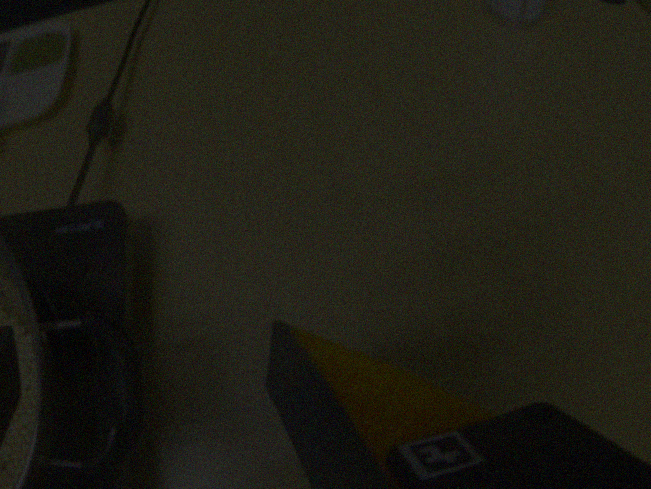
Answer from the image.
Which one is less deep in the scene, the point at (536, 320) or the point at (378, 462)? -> the point at (378, 462)
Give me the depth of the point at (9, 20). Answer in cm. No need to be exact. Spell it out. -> thirty-nine centimetres
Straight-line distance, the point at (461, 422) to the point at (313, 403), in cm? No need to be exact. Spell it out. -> four centimetres
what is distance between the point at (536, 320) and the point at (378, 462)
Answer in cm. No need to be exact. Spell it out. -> nineteen centimetres
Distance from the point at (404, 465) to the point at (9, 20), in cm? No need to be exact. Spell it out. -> fifty-five centimetres
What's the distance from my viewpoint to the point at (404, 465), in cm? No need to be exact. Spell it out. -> nine centimetres
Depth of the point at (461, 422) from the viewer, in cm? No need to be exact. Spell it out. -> eleven centimetres
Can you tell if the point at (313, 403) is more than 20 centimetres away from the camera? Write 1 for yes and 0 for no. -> 0
